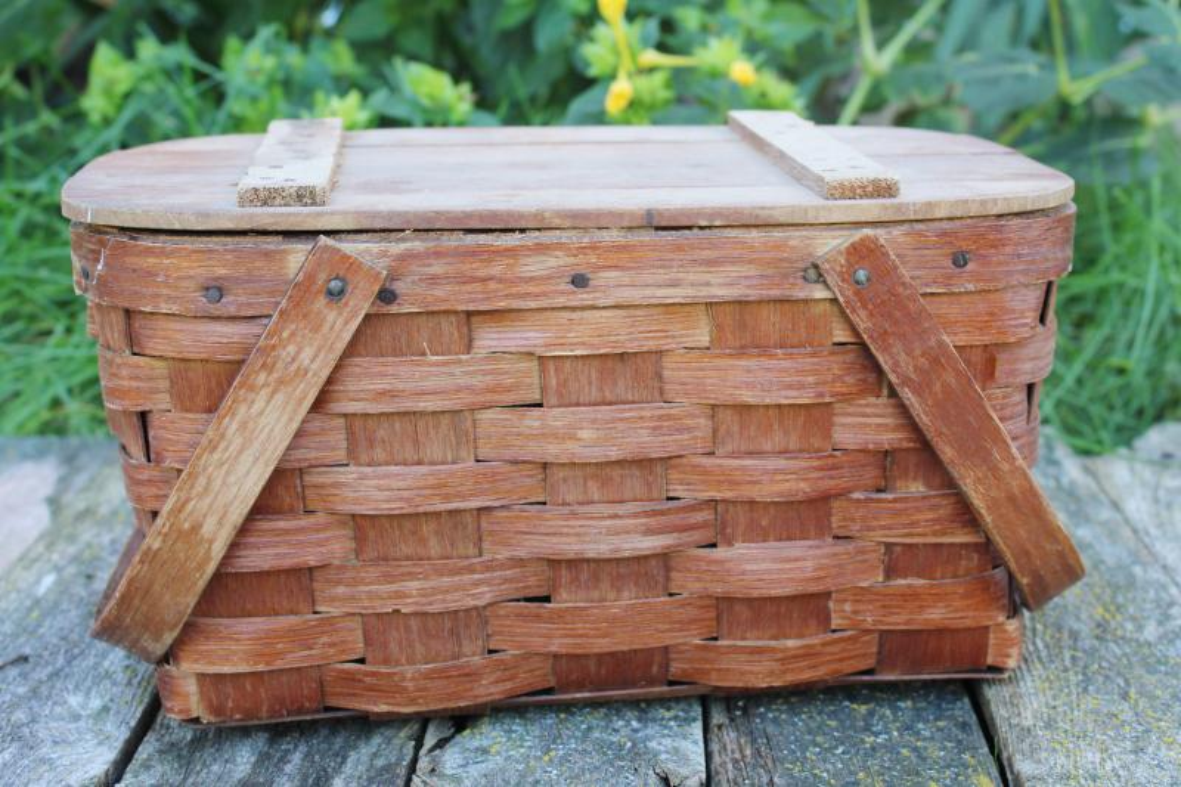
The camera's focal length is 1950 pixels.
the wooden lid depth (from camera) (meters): 0.858
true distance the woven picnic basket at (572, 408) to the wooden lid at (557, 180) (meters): 0.107
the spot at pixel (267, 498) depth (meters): 0.820
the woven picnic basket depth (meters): 0.819
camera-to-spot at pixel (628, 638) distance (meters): 0.857
